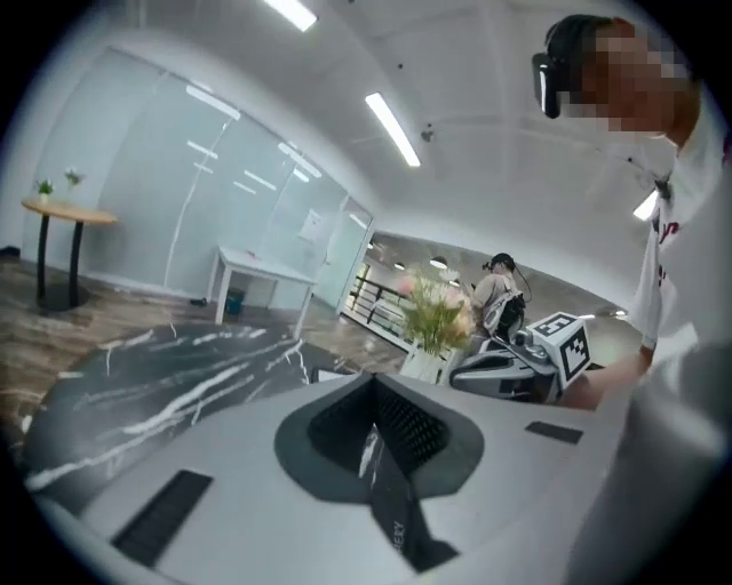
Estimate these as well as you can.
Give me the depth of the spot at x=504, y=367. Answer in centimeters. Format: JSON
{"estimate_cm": 19}
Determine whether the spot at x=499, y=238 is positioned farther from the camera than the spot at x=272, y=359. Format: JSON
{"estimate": true}
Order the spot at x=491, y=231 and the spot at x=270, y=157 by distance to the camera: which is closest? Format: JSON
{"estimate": "spot at x=270, y=157"}
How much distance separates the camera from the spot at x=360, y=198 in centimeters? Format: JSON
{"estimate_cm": 329}
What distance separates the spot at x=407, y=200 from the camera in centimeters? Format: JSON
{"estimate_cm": 347}
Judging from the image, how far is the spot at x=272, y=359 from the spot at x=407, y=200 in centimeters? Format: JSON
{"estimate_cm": 389}
